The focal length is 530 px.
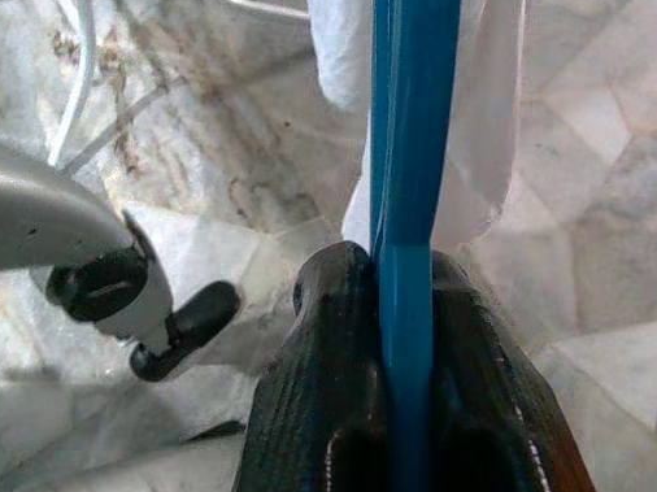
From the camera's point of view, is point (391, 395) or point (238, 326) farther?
point (238, 326)

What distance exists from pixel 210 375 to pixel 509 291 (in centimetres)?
45.2

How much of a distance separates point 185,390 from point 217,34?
0.63 metres

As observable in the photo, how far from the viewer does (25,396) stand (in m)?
0.78

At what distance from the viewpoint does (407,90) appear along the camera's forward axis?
0.07 metres

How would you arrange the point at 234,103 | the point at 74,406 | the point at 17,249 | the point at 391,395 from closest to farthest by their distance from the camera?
the point at 391,395
the point at 17,249
the point at 74,406
the point at 234,103

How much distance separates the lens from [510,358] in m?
0.07

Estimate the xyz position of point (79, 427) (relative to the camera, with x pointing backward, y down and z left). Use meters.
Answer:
(-0.757, 0.261, 0.356)

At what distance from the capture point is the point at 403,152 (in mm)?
66

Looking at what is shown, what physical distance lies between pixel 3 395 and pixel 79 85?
19.20 inches

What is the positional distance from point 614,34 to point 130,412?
3.281 feet

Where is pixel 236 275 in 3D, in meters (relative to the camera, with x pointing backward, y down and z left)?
(-0.804, 0.046, 0.139)

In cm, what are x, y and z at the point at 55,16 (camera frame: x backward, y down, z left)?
(-104.2, -44.4, 52.8)

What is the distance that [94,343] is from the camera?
2.606ft

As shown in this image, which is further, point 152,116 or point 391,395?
point 152,116

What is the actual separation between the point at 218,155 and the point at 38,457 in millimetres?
523

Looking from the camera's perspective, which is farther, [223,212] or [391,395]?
[223,212]

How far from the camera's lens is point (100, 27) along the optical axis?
1014 mm

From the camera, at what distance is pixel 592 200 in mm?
804

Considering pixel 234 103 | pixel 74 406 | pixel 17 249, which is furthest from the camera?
pixel 234 103

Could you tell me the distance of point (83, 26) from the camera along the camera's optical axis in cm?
79.8

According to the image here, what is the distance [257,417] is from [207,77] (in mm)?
960

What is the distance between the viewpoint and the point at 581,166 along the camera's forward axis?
82.6 centimetres
